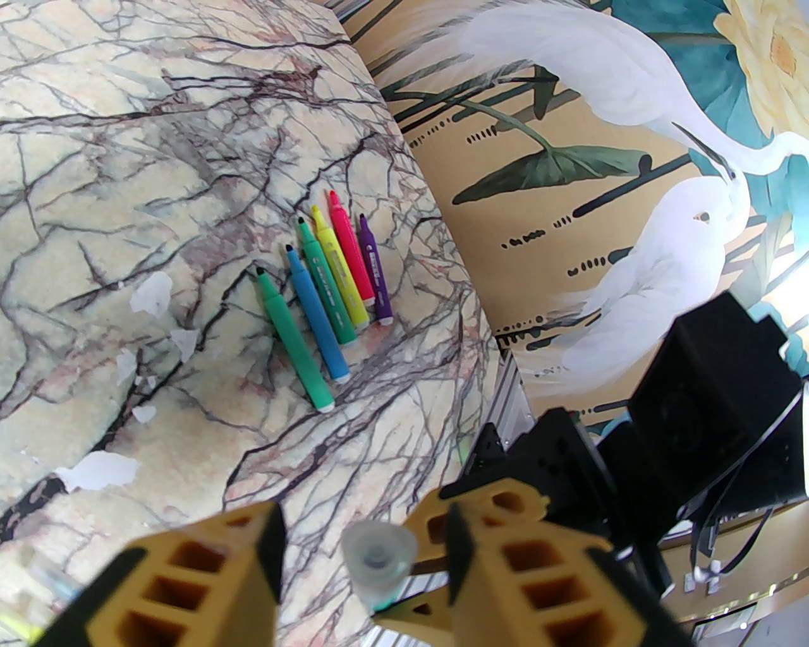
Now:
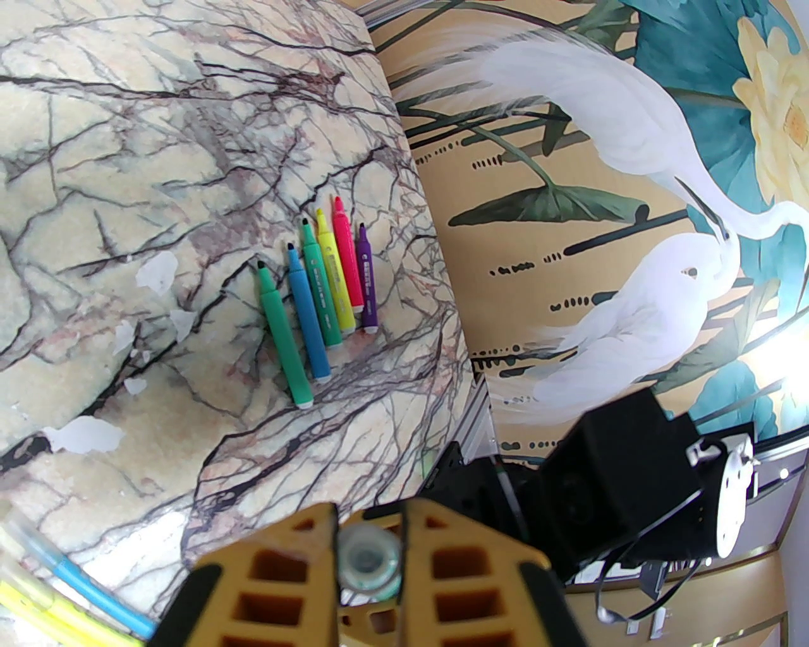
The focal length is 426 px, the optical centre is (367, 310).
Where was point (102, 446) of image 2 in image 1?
[118, 479]
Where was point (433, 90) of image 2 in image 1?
[416, 71]
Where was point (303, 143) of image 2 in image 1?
[288, 142]
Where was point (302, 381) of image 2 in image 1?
[320, 385]
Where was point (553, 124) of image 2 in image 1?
[542, 87]
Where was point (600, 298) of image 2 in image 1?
[616, 256]
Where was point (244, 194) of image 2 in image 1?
[233, 202]
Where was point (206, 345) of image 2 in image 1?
[214, 362]
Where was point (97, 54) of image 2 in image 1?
[60, 87]
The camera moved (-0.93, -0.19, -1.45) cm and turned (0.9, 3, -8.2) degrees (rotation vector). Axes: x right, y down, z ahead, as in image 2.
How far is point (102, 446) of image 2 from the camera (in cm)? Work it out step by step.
Same point in image 1: (118, 479)
Lens distortion: too large to triangulate
Depth by eye ≈ 19.2 cm
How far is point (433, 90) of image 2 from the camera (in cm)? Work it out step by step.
Same point in image 1: (416, 71)
Lens distortion: too large to triangulate
Depth by eye ≈ 66.5 cm
